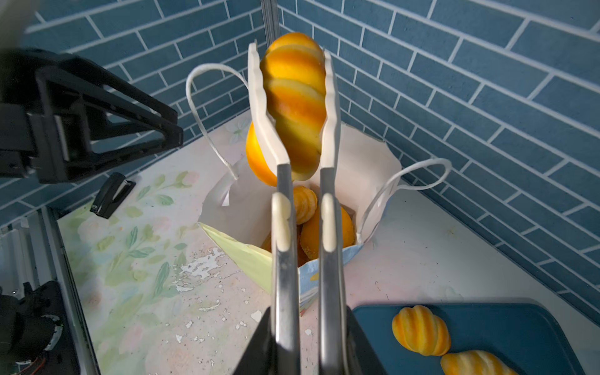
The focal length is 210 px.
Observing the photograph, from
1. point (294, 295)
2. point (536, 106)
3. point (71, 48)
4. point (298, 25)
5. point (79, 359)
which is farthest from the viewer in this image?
point (298, 25)

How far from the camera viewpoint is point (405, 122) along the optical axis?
0.47 meters

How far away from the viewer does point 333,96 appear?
4.97 inches

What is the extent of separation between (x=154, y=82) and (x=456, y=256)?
0.81 meters

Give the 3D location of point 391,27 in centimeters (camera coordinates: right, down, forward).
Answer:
(15.7, -28.9, 38.7)

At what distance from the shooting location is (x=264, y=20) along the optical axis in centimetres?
61.7

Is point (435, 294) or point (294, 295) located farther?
point (435, 294)

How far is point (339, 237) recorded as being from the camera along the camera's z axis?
80mm

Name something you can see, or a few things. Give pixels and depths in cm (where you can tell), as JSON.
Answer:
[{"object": "cord handle", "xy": [193, 107]}, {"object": "long roll", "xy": [297, 107], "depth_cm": 12.1}, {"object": "blue tray", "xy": [519, 318], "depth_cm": 39.6}]

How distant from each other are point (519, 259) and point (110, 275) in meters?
0.87

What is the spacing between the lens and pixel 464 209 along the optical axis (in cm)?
48.2

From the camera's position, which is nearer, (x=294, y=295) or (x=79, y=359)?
(x=294, y=295)

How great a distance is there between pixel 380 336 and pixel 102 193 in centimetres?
66.7

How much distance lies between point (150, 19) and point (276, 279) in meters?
0.64

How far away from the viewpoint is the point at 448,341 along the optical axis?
13.76 inches

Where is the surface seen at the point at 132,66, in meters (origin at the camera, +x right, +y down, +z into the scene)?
(-0.396, -0.280, 0.485)

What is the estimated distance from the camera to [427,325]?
1.140ft

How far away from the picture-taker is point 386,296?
41.9 centimetres
